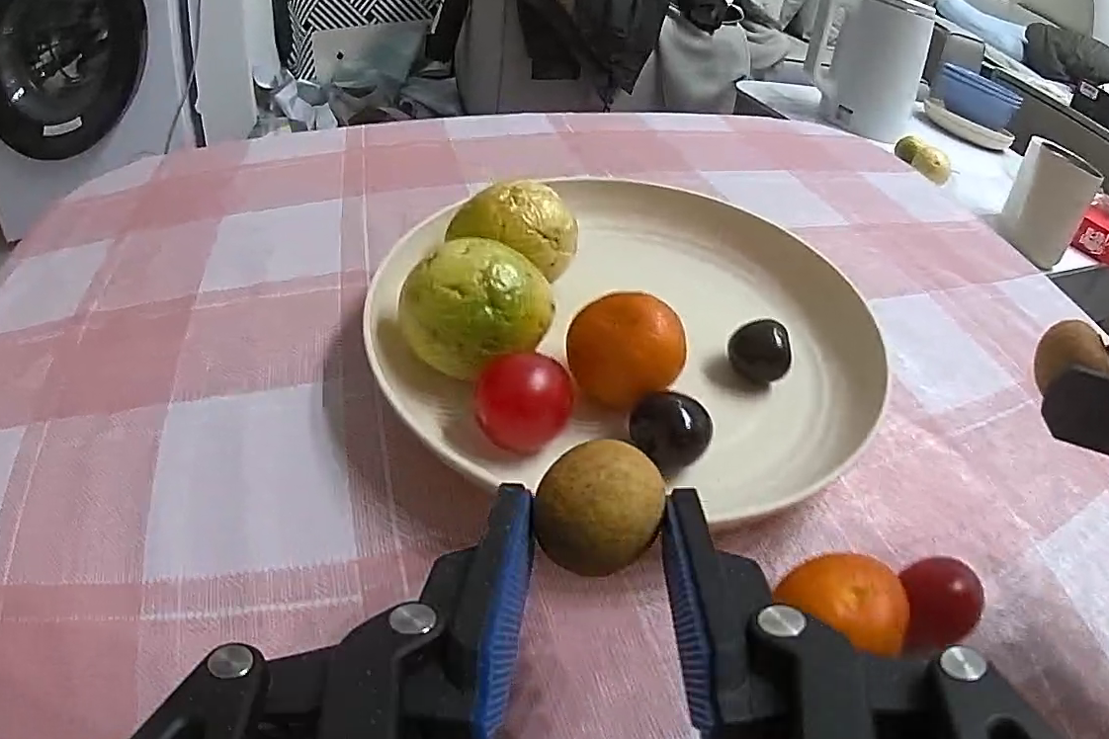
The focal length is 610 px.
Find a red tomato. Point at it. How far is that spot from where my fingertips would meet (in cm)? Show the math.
Where the fingertips would meet: at (595, 505), depth ≈ 13.1 cm
Red tomato: at (523, 402), depth ≈ 17.7 cm
Ahead = object depth − fingertip depth = 17.7 − 13.1 = 4.6 cm
Right of the fingertips ≈ -2.1 cm
Down from the fingertips ≈ -1.8 cm
Total distance = √(ahead² + right² + down²) = √(4.6² + (-2.1)² + (-1.8)²) = 5.4 cm
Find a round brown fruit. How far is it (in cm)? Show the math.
Location: (600, 509)
Edges: (549, 558), (648, 459)
Size in the image = √((648 − 549)² + (558 − 459)²) = 140 px
True size ≈ 2.8 cm
Depth = focal length × true size / size in the image = 610 × 2.8 / 140 = 12.2 cm
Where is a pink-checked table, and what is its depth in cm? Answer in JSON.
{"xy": [121, 420], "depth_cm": 18.0}
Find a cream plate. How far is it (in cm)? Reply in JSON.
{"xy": [822, 311], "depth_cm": 25.5}
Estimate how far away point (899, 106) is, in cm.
77.3
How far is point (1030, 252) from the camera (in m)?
0.57
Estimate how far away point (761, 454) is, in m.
0.20
